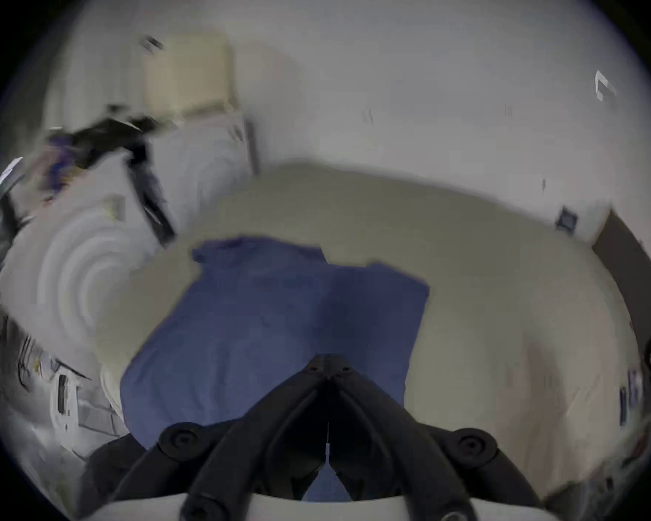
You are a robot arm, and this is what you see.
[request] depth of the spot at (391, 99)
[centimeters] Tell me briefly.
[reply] The camera is 69.7 centimeters from the spot at (391, 99).
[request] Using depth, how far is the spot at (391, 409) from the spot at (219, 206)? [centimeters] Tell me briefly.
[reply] Close to 72.6 centimeters.
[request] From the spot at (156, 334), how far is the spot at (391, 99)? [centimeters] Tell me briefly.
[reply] Best guess: 111.1 centimeters.
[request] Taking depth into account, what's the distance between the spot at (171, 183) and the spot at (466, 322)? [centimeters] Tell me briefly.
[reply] That's roughly 93.3 centimeters.
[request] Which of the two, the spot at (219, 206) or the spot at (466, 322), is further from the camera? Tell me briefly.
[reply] That would be the spot at (219, 206).
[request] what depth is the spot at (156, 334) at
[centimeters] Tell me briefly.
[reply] It's about 30.7 centimeters away.
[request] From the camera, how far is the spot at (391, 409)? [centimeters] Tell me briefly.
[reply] Somewhere near 6.1 centimeters.
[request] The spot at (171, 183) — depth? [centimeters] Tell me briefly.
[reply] It's 57.3 centimeters away.
